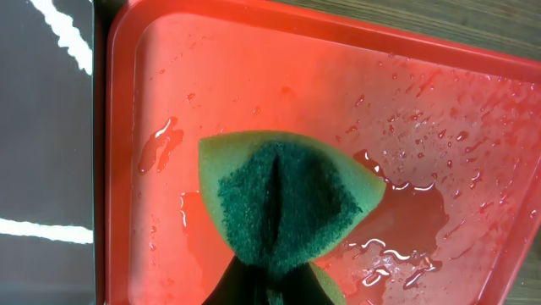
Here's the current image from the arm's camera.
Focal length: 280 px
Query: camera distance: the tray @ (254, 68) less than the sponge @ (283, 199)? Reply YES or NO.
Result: NO
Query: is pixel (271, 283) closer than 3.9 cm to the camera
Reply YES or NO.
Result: NO
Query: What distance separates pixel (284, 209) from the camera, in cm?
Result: Around 7.0 cm
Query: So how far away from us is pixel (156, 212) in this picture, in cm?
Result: Around 22.6 cm
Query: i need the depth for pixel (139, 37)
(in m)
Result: Around 0.187 m
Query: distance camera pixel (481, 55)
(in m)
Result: Around 0.226 m
